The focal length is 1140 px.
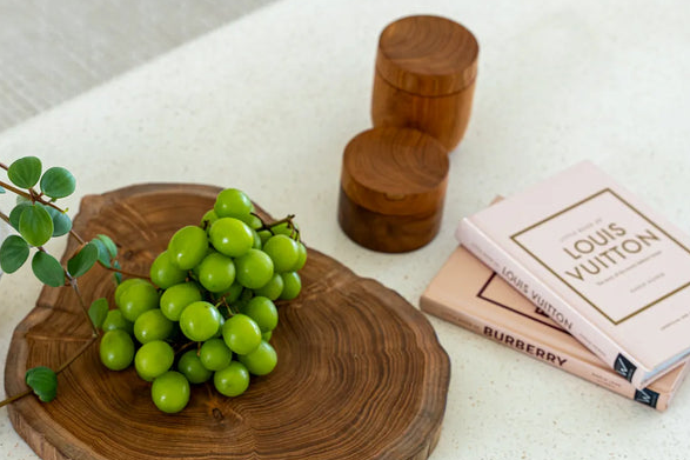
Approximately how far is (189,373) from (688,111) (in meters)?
0.59

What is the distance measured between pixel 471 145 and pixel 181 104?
278mm

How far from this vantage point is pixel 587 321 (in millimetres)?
865

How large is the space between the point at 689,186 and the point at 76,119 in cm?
56

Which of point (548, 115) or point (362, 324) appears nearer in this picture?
point (362, 324)

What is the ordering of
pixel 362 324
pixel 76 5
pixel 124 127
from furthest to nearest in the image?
pixel 76 5 → pixel 124 127 → pixel 362 324

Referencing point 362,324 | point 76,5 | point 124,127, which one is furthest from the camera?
point 76,5

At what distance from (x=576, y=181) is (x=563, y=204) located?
0.11 feet

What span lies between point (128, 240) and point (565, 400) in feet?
1.18

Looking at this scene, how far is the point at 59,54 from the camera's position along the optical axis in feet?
5.56

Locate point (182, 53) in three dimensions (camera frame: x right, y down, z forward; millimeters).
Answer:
(-163, -178, 1145)

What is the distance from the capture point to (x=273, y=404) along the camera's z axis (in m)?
0.81

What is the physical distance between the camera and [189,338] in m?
0.76

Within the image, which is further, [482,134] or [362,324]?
[482,134]

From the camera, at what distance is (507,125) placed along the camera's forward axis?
1.11 metres

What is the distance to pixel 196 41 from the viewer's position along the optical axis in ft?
3.83

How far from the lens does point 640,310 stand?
877 mm

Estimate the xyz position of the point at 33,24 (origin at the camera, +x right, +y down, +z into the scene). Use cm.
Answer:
(-48, -32, 173)

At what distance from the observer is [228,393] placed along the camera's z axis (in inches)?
31.3

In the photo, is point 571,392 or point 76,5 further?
point 76,5

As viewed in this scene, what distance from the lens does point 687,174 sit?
3.50ft

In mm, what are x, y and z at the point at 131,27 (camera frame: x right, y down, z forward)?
(-332, -315, 1761)

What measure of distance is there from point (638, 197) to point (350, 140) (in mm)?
253
